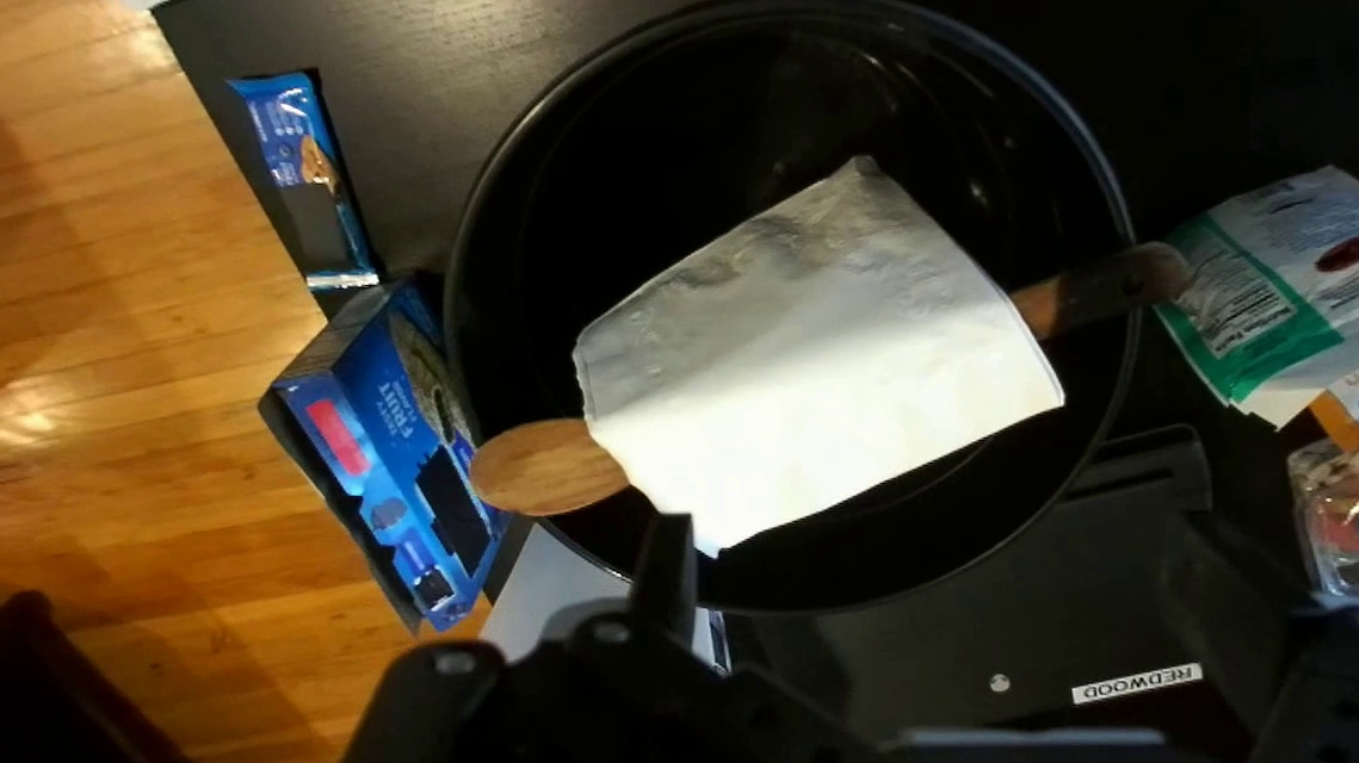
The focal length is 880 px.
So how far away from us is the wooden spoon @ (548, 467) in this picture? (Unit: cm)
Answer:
36.9 cm
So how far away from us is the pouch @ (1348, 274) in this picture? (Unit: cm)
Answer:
48.6 cm
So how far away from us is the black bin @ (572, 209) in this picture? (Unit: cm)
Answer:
41.3 cm
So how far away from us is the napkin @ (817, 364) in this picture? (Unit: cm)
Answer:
32.6 cm
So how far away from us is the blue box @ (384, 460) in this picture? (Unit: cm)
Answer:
54.7 cm
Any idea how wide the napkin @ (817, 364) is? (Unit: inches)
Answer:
6.2 in
